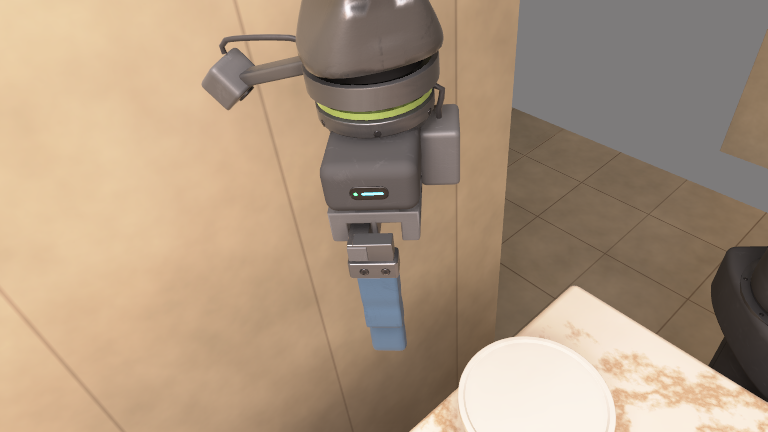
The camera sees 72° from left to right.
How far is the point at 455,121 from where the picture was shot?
0.929ft

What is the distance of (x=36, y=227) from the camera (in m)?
0.477

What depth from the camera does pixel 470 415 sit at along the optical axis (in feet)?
1.579

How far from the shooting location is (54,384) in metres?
0.563

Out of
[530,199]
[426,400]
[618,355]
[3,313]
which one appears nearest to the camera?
[3,313]

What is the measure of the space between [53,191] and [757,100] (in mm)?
2457

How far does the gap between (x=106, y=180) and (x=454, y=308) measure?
0.765m

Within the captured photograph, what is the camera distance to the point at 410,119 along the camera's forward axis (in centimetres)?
26.2

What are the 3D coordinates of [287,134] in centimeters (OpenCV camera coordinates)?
(-11.2, -9.5, 61.3)

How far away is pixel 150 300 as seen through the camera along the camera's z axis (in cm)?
59.4

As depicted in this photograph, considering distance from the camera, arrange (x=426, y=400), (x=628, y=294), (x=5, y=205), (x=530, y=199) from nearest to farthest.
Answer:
(x=5, y=205), (x=426, y=400), (x=628, y=294), (x=530, y=199)

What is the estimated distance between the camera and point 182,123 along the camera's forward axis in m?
0.522

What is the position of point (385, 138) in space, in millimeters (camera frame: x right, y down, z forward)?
(1, -39, 262)

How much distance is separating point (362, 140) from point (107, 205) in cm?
35.8

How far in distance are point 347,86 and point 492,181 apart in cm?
75.4

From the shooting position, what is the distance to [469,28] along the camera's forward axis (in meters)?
0.734

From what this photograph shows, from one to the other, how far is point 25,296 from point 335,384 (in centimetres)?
55.0

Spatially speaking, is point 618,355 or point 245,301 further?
point 245,301

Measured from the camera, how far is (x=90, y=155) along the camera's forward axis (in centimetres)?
47.9

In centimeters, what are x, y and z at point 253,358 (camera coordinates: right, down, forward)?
(-18.7, 20.5, 75.6)

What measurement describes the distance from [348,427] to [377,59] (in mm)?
942

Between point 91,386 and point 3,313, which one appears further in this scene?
point 91,386

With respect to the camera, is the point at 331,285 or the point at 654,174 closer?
the point at 331,285
